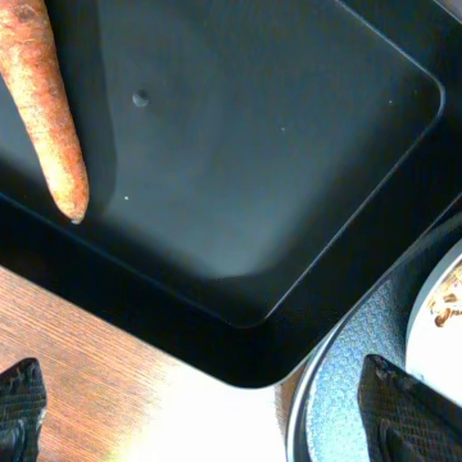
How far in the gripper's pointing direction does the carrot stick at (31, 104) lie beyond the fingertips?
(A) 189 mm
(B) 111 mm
B
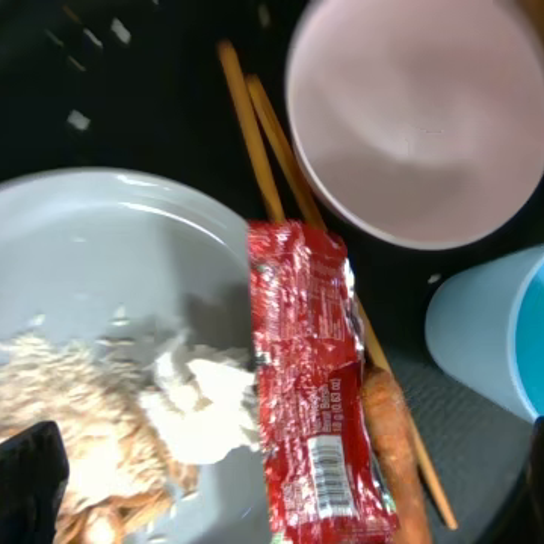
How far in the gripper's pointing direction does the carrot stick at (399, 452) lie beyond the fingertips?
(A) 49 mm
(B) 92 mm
B
